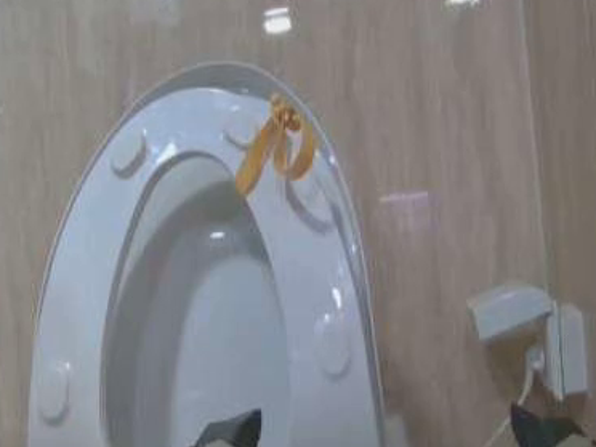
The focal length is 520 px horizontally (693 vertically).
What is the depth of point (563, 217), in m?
0.843
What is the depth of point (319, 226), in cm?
55.1
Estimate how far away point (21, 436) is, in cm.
89.1
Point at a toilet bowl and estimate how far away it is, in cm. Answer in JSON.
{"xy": [201, 305], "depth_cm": 63.8}
